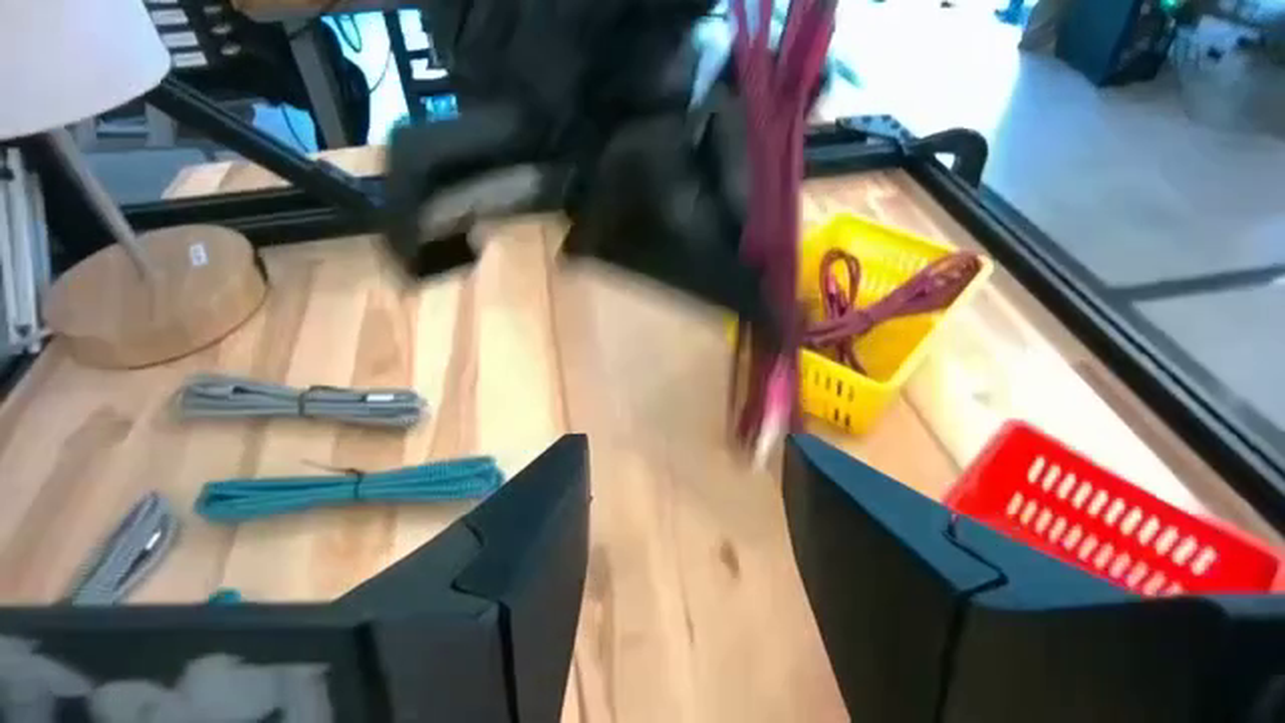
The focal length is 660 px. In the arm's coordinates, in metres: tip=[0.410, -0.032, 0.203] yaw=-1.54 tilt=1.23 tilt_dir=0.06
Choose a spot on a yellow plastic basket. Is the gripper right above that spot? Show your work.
Yellow plastic basket: at (868, 322)
Where the gripper would land: below the picture
Gap right in the picture ≈ 0.112 m
Gap up in the picture ≈ 0.242 m
Picture right, in the arm's axes = (cos(yaw), sin(yaw)) = (cos(-1.54), sin(-1.54)) = (0.031, -1.000)
Picture up, in the arm's axes = (-sin(yaw), cos(yaw)) = (1.000, 0.031)
Move = gap right * picture right + gap up * picture up = 0.112 * (0.031, -1.000) + 0.242 * (1.000, 0.031) = (0.245, -0.104) m
New position = tip + move = (0.410, -0.032) + (0.245, -0.104) = (0.655, -0.136) m
Length of the move = sqrt(0.245^2 + (-0.104)^2) = 0.266 m
Lined up (within 0.02 m)? 0.266 >= 0.02, so no
